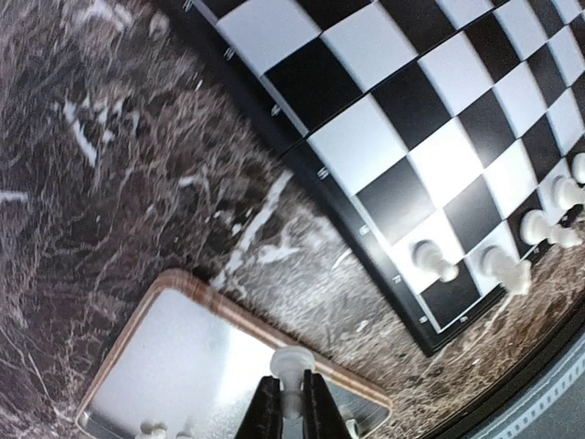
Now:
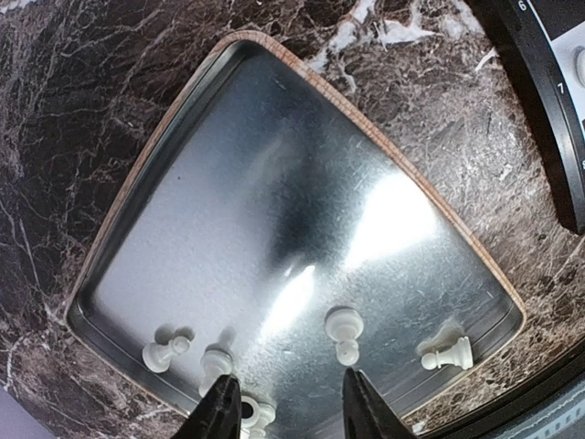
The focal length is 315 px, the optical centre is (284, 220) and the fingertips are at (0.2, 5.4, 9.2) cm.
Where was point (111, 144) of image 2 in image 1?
[94, 320]
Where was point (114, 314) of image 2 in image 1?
[111, 416]
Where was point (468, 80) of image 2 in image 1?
[327, 276]
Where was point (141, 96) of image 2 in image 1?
[109, 294]
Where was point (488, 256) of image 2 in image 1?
[354, 375]
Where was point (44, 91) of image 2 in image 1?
[34, 276]
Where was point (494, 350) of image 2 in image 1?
[377, 425]
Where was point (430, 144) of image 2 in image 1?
[302, 319]
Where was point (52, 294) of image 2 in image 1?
[60, 401]
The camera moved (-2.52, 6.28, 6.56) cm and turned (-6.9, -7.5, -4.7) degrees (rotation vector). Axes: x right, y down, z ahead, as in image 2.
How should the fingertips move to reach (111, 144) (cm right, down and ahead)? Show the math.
Same point in image 1: (94, 320)
Lens distortion: too large to triangulate
Depth by eye: about 11.4 cm
Right of the camera: about -7.2 cm
Down from the camera: about -3.2 cm
Offset = (right, down, depth) - fingertips = (-7.2, -3.2, 11.4) - (0.2, 5.4, 9.2) = (-7.4, -8.6, 2.2) cm
Between the fingers? no
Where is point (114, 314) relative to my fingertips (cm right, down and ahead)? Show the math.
Same point in image 1: (111, 416)
Lens distortion: too large to triangulate
Depth by eye: about 14.3 cm
Right of the camera: about -8.9 cm
Down from the camera: about 4.9 cm
Offset = (right, down, depth) - fingertips = (-8.9, 4.9, 14.3) - (0.2, 5.4, 9.2) = (-9.1, -0.5, 5.1) cm
Between the fingers? no
